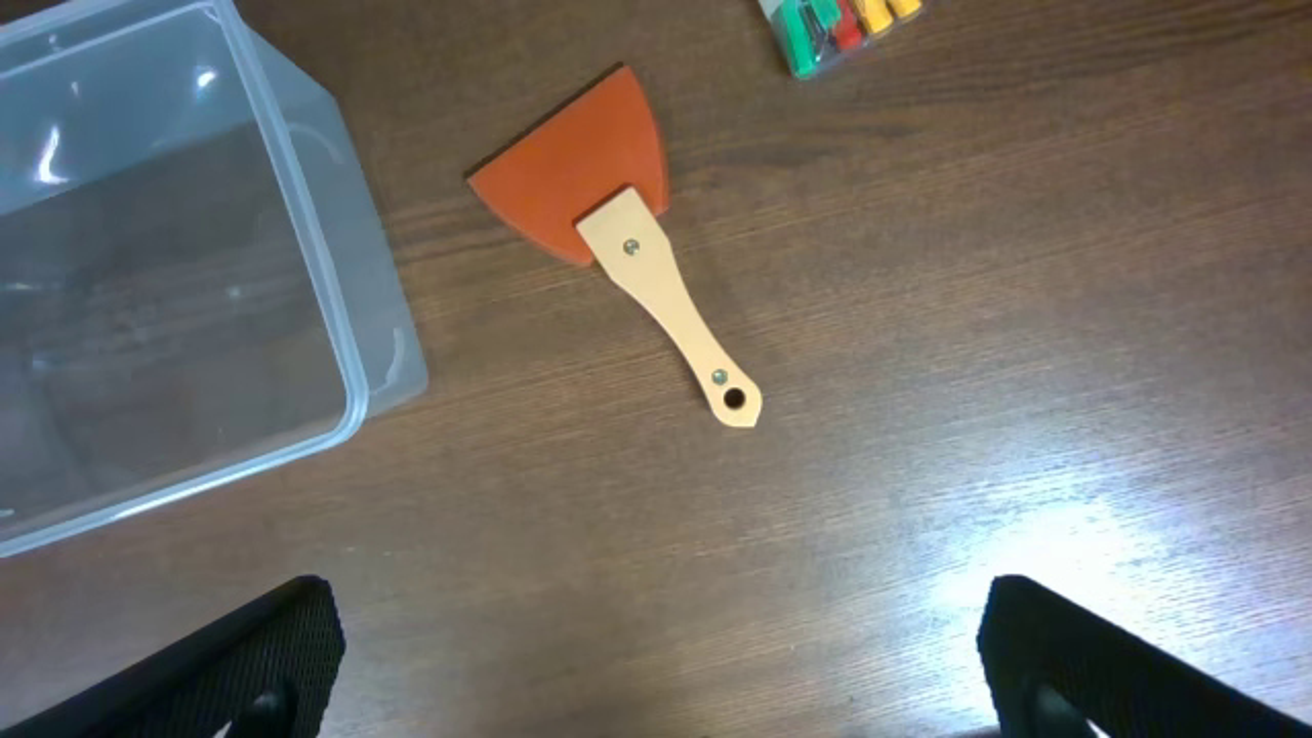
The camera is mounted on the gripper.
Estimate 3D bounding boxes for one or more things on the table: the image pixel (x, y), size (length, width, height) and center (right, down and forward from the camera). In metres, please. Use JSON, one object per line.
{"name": "orange scraper", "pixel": [589, 183], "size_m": [0.179, 0.094, 0.016], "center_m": [-0.005, -0.049, 0.331]}

